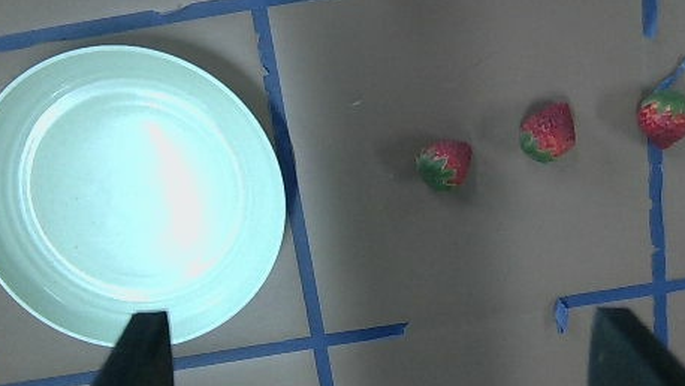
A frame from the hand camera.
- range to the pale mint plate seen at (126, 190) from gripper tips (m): 0.326
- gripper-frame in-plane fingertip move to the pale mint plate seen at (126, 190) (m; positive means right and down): [-0.149, 0.042]
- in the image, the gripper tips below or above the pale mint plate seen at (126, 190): below
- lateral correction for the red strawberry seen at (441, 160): right
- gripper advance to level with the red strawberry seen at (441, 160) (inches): 10.7
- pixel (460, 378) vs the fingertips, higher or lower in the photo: lower
